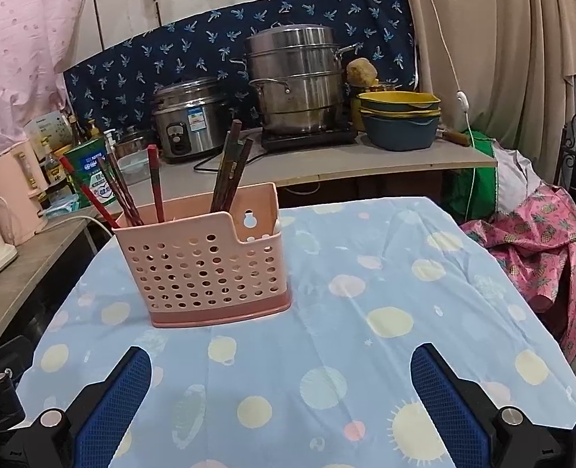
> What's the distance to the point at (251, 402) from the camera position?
I'd say 27.9 centimetres.
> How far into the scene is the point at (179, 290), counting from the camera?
Depth: 35.8 centimetres.
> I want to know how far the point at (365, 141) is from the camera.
I'd estimate 93.8 centimetres.
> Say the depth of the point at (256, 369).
The camera is 31.2 centimetres from the point at (256, 369).
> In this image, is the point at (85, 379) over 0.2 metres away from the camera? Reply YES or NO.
YES
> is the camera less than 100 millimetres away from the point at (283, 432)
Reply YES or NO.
NO
